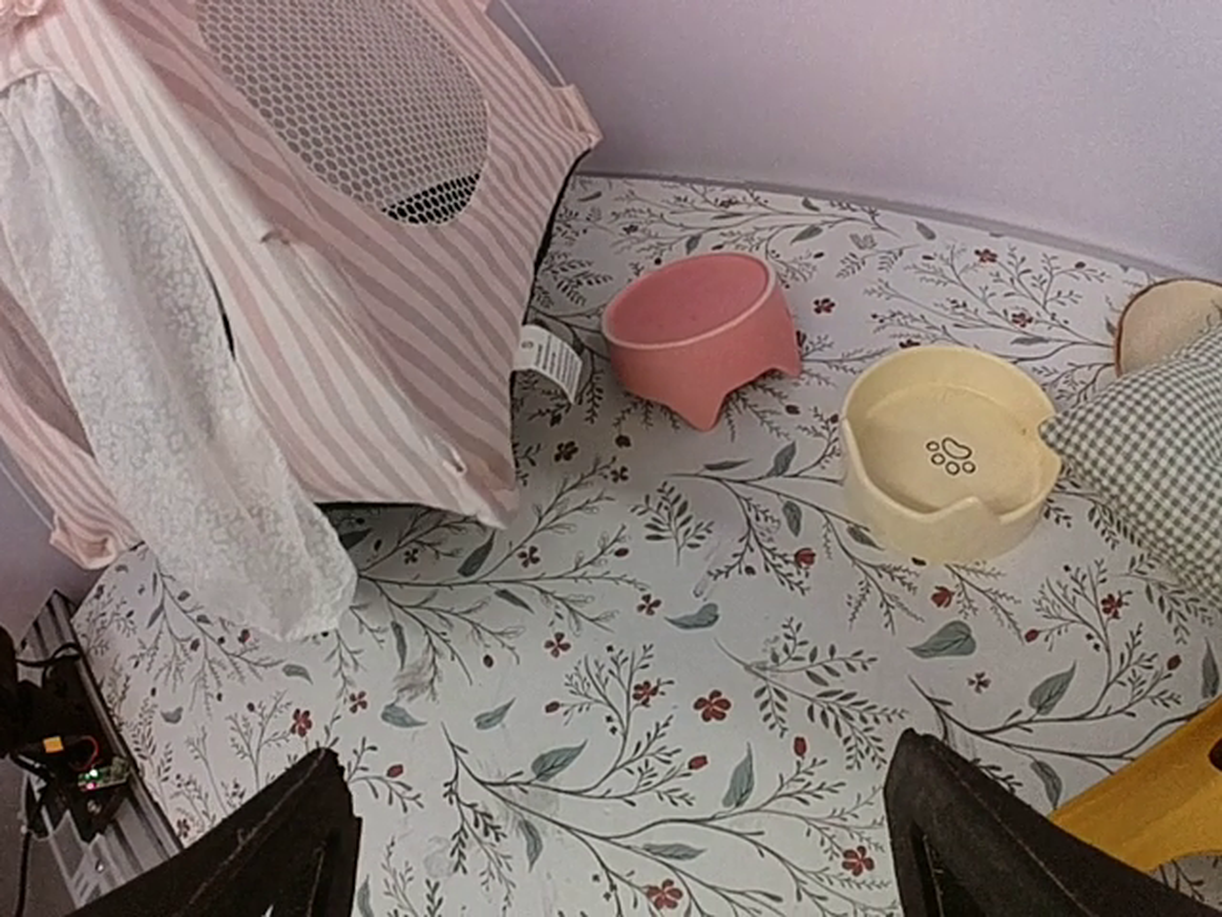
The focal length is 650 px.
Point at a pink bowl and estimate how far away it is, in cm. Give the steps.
Location: (697, 325)
Opposite edges: (620, 377), (785, 302)
Size in pixels = √((785 − 620)² + (377 − 302)²) = 181 px
Real size ≈ 11.4 cm
Distance from the camera = focal length × real size / size in pixels = 650 × 11.4 / 181 = 40.9 cm
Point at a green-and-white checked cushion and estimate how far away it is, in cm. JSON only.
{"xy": [1142, 444], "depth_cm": 23.0}
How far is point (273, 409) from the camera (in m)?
0.23
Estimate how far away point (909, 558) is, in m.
0.32
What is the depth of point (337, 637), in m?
0.39
